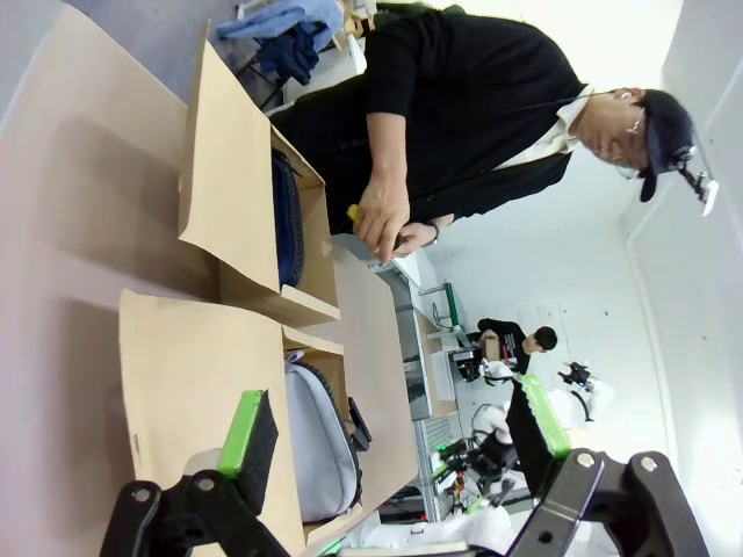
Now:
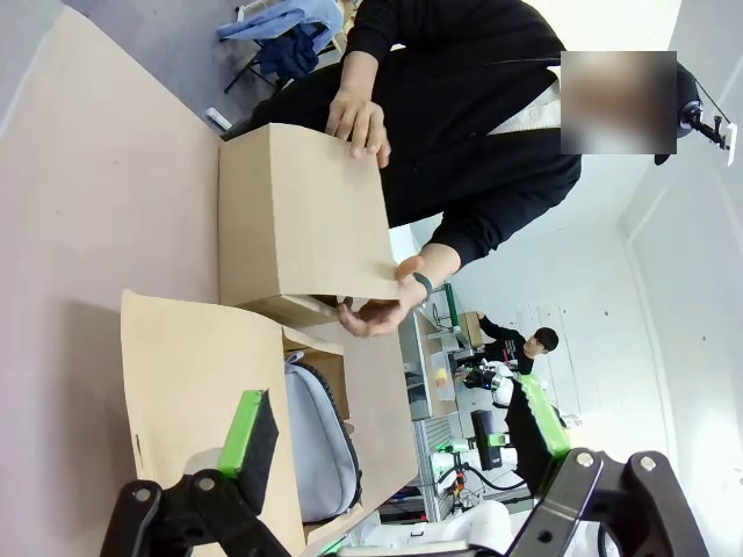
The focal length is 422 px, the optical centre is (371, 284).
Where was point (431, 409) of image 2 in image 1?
[431, 408]
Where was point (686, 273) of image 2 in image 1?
[686, 273]
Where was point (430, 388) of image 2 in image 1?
[430, 387]
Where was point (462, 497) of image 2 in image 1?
[462, 497]
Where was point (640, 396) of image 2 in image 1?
[640, 396]
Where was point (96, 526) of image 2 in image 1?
[96, 526]
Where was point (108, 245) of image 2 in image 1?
[107, 244]
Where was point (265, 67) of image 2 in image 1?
[265, 66]
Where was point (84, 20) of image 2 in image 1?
[83, 18]
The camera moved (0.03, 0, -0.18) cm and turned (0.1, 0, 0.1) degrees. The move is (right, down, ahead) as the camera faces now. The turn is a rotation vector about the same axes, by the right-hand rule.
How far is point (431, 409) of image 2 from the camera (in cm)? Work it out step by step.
Same point in image 1: (431, 408)
Lens distortion: small
Corrected for the turn = (431, 408) rotated by (-0.1, 0, -0.1) degrees = (431, 409)
Disparity in x = 431 − 431 = 0 px, too small to triangulate
Estimated depth ≈ 211.5 cm
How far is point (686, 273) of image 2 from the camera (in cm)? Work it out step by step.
Same point in image 1: (686, 273)
Lens distortion: too large to triangulate
Estimated depth ≈ 272.1 cm
